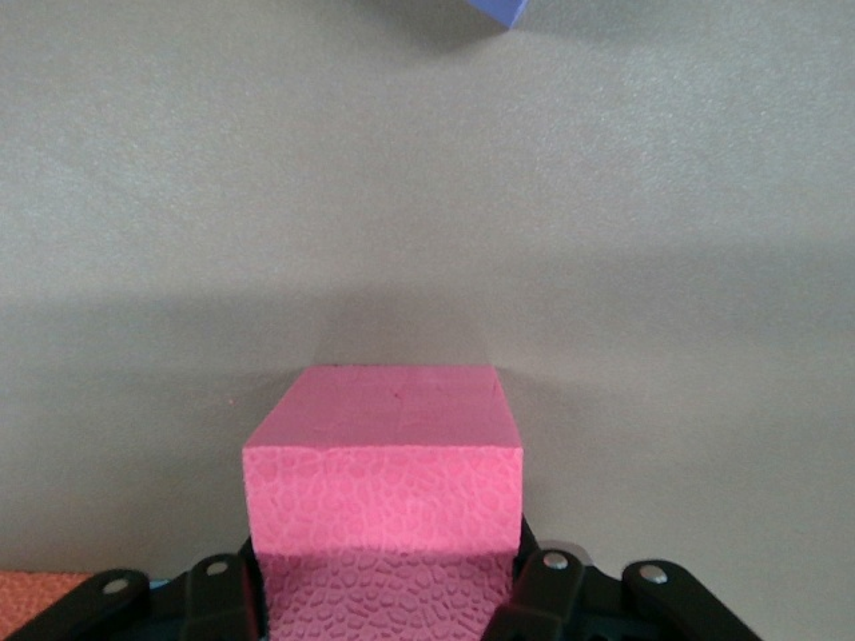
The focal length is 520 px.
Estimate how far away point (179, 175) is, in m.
0.156
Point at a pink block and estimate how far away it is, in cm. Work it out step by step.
Pixel: (384, 470)
Edge pixels: (248, 503), (520, 501)
Apparent size = √((520 − 248)² + (503 − 501)²) = 272 px
Actual size ≈ 5.8 cm
Distance from the camera = focal length × actual size / apparent size = 520 × 5.8 / 272 = 11.1 cm
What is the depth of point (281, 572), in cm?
11.1
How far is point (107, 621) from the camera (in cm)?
9.5
